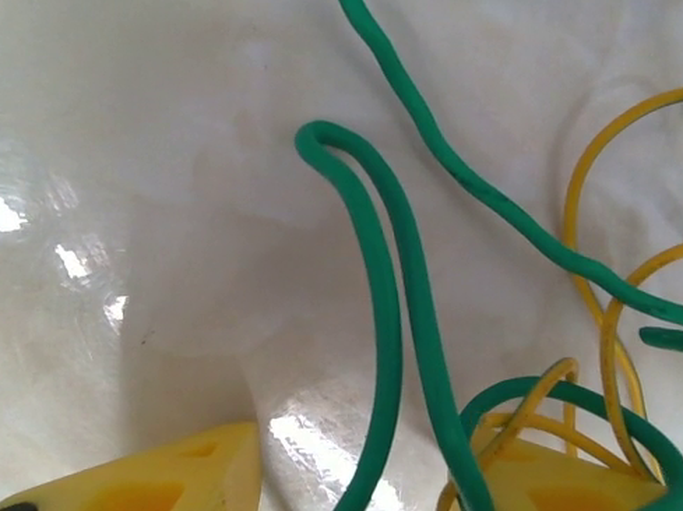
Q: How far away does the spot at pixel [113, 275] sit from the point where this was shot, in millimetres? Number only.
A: 84
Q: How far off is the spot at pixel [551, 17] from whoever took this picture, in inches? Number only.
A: 3.0
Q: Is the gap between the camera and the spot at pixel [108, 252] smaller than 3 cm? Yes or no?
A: No
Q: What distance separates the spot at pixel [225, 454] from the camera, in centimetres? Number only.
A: 7.9
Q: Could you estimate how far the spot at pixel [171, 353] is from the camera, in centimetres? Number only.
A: 8.8
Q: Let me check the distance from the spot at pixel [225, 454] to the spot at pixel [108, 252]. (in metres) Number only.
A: 0.034
